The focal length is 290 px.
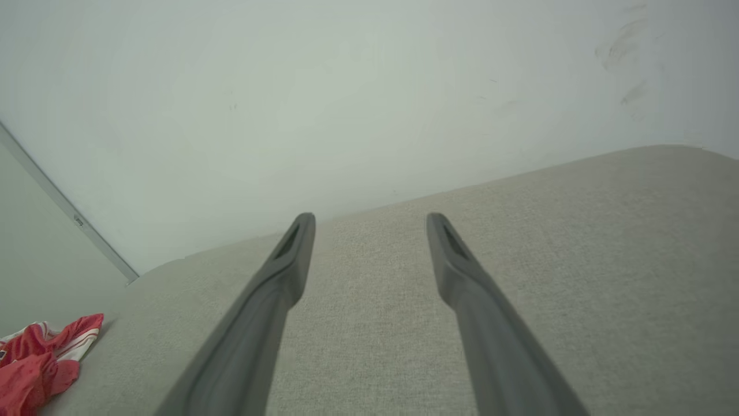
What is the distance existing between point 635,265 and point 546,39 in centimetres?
42.2

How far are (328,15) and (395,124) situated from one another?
9.17 inches

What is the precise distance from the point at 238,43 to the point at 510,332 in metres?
0.669

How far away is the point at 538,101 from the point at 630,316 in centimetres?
44.1

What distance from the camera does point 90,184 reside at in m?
0.791

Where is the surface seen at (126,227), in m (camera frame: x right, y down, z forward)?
(-0.756, 0.072, 0.854)

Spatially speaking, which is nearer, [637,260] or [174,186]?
[637,260]

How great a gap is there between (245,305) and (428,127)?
56.1 centimetres

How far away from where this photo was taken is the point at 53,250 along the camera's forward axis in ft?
2.579

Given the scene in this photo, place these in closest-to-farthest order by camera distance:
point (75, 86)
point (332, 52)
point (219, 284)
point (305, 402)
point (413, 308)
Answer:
point (305, 402) < point (413, 308) < point (219, 284) < point (332, 52) < point (75, 86)

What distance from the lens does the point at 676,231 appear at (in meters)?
0.251

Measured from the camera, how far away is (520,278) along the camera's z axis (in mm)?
265

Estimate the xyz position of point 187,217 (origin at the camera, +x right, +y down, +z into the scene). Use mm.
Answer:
(-517, 37, 796)

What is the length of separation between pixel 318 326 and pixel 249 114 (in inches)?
19.91

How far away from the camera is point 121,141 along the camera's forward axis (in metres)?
0.704

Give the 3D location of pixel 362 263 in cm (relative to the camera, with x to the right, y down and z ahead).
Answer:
(-0.7, 7.6, 36.7)

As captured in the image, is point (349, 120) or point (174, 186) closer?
point (349, 120)

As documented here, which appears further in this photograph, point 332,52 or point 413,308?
point 332,52

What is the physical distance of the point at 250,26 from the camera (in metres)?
0.534

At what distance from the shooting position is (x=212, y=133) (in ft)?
2.150

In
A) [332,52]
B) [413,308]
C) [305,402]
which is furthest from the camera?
[332,52]

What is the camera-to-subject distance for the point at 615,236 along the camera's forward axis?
27.0 centimetres

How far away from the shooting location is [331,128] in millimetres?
608
